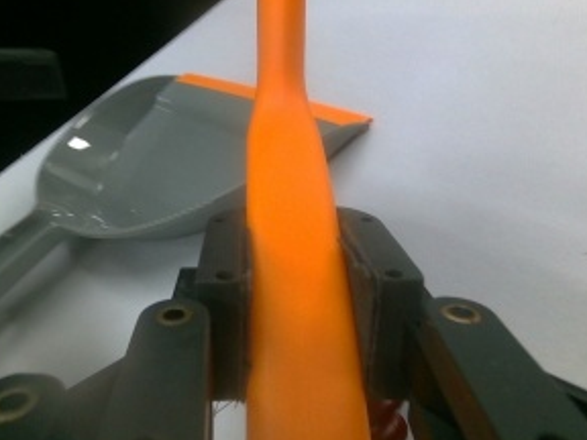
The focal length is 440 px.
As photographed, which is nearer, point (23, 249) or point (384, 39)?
point (23, 249)

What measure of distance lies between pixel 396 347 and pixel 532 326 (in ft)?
0.295

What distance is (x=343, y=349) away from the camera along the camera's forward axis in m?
0.080

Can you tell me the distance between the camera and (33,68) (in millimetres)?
208

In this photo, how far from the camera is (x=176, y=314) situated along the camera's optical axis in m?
0.070

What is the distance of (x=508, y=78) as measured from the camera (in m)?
0.226

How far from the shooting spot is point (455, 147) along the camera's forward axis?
0.207 metres

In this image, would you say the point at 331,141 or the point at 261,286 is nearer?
the point at 261,286

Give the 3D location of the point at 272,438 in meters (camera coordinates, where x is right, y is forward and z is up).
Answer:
(-0.003, 0.068, -0.034)

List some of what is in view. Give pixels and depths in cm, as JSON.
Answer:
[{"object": "orange handle", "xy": [290, 239], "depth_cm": 8.7}]

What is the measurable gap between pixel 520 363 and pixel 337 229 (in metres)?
0.044

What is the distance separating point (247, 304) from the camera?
7.9 centimetres

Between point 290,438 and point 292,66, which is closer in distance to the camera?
point 290,438

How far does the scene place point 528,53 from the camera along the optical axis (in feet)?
0.762

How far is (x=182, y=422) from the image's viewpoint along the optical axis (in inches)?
1.87

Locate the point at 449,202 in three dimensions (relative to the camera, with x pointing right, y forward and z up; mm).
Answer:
(63, 188, 7)

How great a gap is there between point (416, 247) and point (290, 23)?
4.17 inches

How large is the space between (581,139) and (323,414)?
0.172 metres
